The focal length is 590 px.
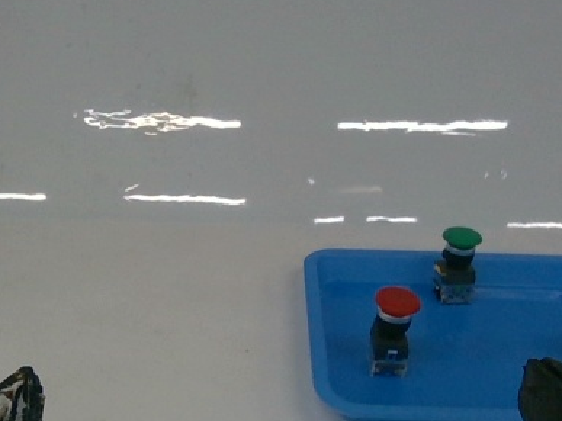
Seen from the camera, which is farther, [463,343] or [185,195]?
[185,195]

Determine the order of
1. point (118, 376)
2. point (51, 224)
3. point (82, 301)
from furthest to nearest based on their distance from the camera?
point (51, 224), point (82, 301), point (118, 376)

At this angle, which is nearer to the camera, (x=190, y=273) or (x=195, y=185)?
(x=190, y=273)

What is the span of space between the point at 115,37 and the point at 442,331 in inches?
22.29

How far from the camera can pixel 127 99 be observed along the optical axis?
2.628 feet

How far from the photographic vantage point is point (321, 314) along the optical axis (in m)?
0.550

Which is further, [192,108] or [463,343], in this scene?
[192,108]

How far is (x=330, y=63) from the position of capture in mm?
805

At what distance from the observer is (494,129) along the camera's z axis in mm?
815

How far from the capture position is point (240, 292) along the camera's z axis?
2.099 ft

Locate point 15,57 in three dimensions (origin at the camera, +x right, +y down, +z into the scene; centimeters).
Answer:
(-36.6, -21.2, 79.2)

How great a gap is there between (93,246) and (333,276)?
1.017ft

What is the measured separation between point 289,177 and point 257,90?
126mm

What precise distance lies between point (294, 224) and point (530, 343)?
34.2 centimetres

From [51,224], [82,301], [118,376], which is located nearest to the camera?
[118,376]

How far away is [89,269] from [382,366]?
36.7 cm

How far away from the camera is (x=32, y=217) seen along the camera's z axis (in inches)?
31.50

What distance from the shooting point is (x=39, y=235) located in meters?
0.754

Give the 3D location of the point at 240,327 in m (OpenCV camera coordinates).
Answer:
(-0.042, 0.118, 0.582)

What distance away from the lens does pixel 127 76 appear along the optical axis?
0.799 meters

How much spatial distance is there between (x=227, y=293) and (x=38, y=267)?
0.779 feet

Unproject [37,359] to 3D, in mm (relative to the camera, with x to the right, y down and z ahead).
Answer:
(-231, 141, 527)

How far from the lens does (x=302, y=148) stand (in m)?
0.810
